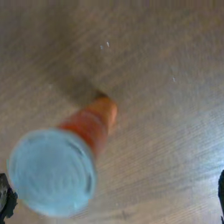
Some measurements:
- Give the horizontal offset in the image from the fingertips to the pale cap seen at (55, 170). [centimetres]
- Left: 2 cm
